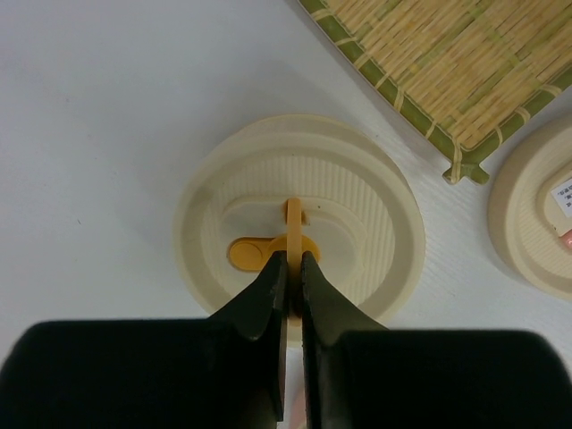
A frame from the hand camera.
### Tell me how far into the scene point x=110, y=239 sits, measured from the camera. Tell me briefly.
Approximately 241 millimetres.

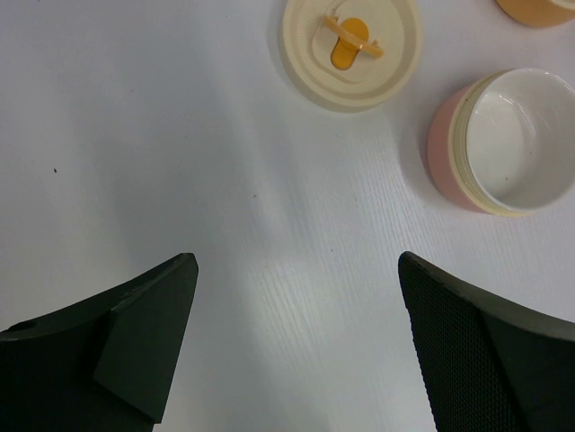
### Tell me how far into the scene point x=388, y=389 sits, measured from the camera. Tell me briefly.
Approximately 312 millimetres.

